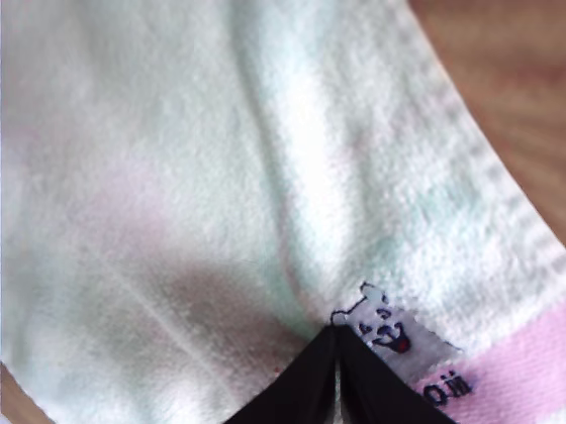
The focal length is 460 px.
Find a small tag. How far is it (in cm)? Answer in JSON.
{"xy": [409, 348], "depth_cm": 11.9}
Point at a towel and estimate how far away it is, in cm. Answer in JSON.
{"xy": [220, 164], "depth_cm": 12.7}
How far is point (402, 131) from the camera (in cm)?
10.6
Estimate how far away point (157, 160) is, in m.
0.134
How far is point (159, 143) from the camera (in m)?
0.133
